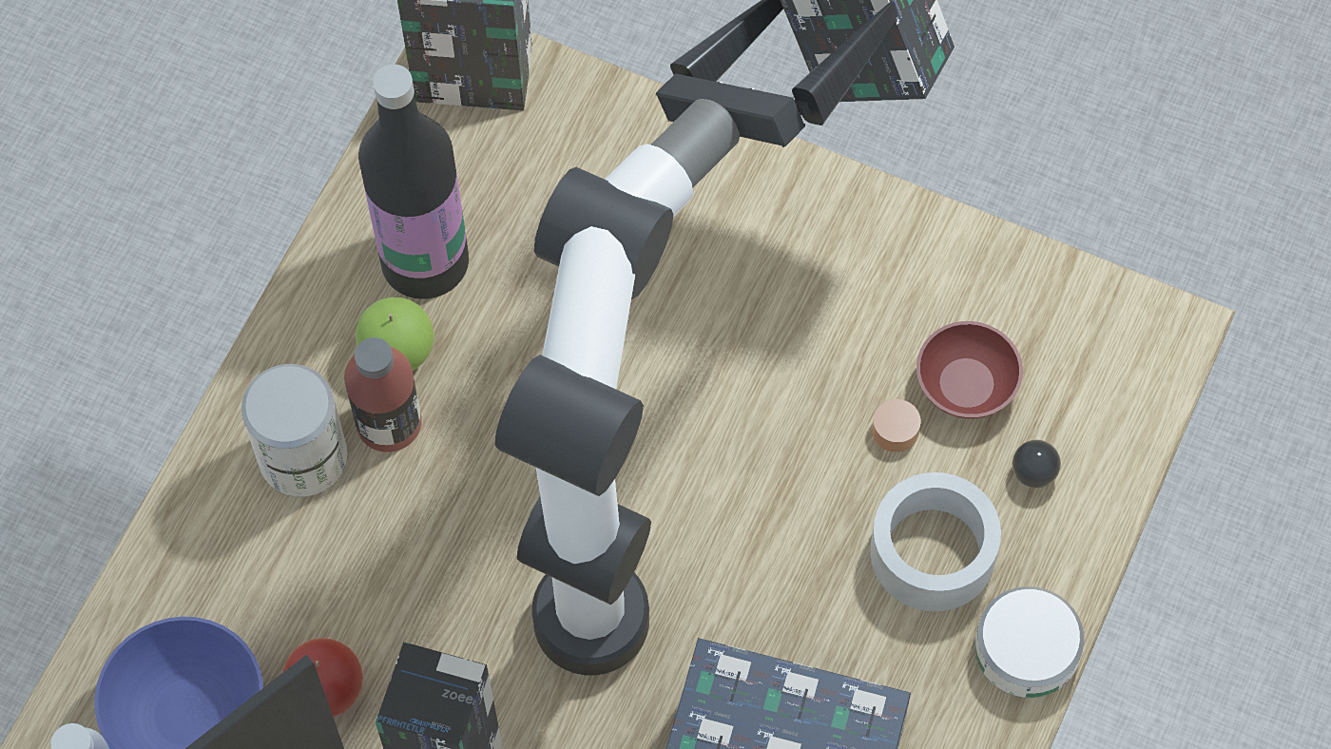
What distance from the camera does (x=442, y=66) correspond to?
100.03 inches

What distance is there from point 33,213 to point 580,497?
1682 mm

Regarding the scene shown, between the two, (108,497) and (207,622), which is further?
(108,497)

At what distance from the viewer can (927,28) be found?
229.1 centimetres

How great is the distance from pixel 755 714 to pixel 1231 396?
1.358 metres

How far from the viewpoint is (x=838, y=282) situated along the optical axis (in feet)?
8.286

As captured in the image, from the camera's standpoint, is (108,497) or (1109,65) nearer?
(108,497)

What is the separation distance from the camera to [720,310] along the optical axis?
2.516 m

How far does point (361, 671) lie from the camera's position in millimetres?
2348

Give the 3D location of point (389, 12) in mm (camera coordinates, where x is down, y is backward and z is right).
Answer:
(-452, -3693, -345)

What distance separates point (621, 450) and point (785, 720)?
1.120ft

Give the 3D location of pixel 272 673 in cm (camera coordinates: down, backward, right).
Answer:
(24.1, -238.3, -31.7)

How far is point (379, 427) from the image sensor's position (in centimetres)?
241.6

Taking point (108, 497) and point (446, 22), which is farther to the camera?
point (108, 497)

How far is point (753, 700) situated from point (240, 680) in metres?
0.418

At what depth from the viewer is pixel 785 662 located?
228.2 centimetres

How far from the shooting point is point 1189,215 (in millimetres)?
3564
